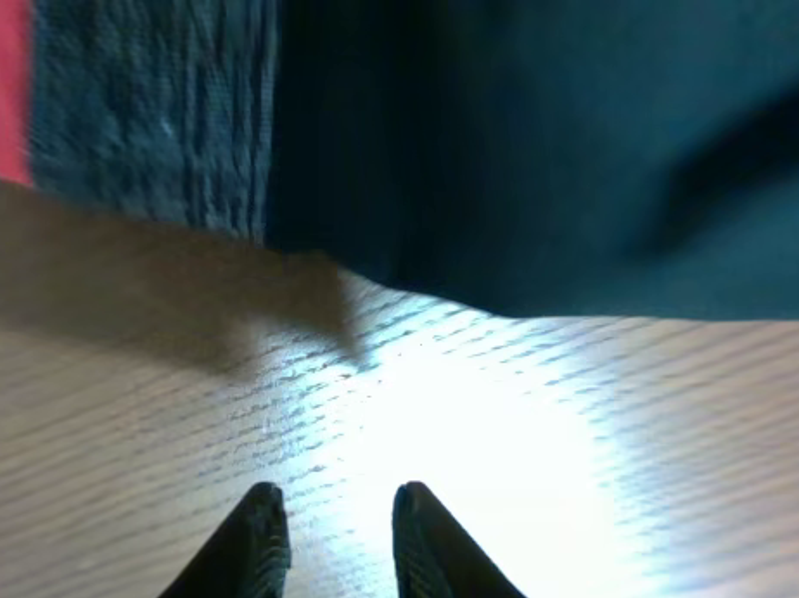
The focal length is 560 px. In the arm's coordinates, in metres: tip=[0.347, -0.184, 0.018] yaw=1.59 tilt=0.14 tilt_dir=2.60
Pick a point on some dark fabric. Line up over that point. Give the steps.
Dark fabric: pixel (154, 69)
Where the gripper would land: (327, 427)
Offset right in the picture ≈ -0.028 m
Offset up in the picture ≈ 0.070 m
Picture right, in the arm's axes = (cos(yaw), sin(yaw)) = (cos(1.59), sin(1.59)) = (-0.019, 1.000)
Picture up, in the arm's axes = (-sin(yaw), cos(yaw)) = (-1.000, -0.019)
Move = offset right × picture right + offset up × picture up = -0.028 × (-0.019, 1.000) + 0.070 × (-1.000, -0.019) = (-0.069, -0.029) m
Target = tip + move = (0.347, -0.184) + (-0.069, -0.029) = (0.278, -0.213) m
Distance to move = √((-0.069)² + (-0.029)²) = 0.075 m
Lined up already (within 0.02 m)? 0.075 ≥ 0.02, so no
